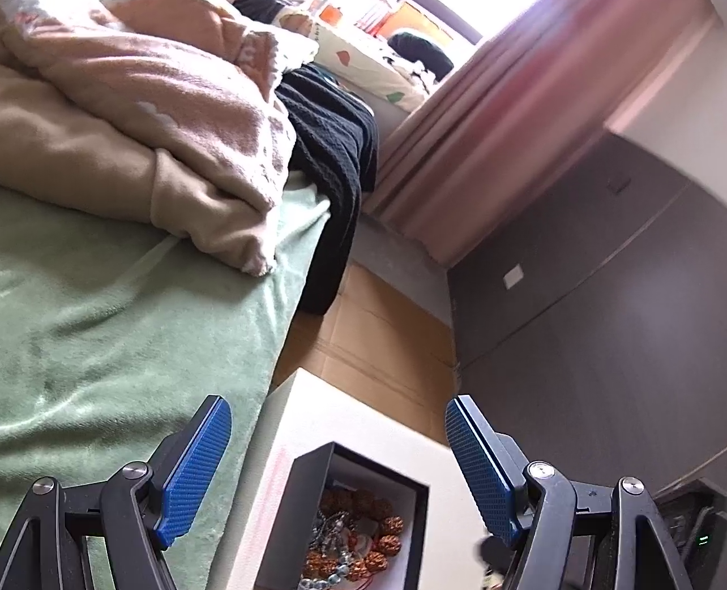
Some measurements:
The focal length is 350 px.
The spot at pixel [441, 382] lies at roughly 123cm from the camera.
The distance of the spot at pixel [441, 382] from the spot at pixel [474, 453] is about 120cm.
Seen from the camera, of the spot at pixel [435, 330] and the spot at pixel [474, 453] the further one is the spot at pixel [435, 330].
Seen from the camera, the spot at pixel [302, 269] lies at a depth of 44cm.
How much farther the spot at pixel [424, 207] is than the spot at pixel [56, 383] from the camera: 141cm.
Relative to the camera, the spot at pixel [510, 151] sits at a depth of 135cm.
